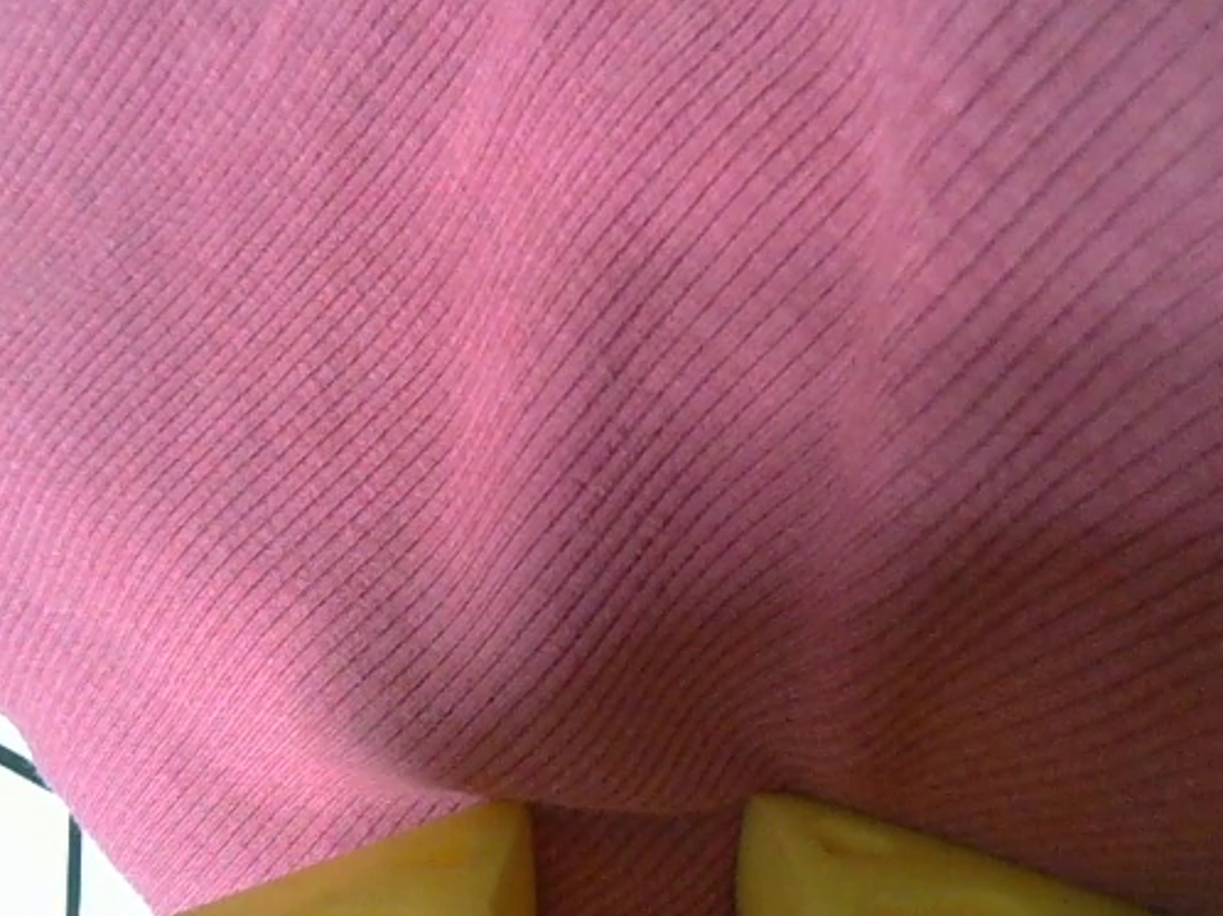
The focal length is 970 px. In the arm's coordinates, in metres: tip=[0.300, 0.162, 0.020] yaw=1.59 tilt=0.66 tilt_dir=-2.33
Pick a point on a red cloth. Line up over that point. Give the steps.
Red cloth: pixel (617, 359)
Going straight down, the gripper lands at: (642, 849)
Gap right in the image ≈ 0.007 m (measured parallel to the ground, though from here the point appears left of the landing spot)
Gap up in the image ≈ 0.045 m
Image right, in the arm's axes = (cos(yaw), sin(yaw)) = (cos(1.59), sin(1.59)) = (-0.019, 1.000)
Image up, in the arm's axes = (-sin(yaw), cos(yaw)) = (-1.000, -0.019)
Move = gap right · image right + gap up · image up = 0.007 · (-0.019, 1.000) + 0.045 · (-1.000, -0.019) = (-0.045, 0.006) m
New position = tip + move = (0.300, 0.162) + (-0.045, 0.006) = (0.255, 0.168) m
Length of the move = √((-0.045)² + 0.006²) = 0.045 m
Lined up before moving (within 0.02 m)? 0.045 ≥ 0.02, so no
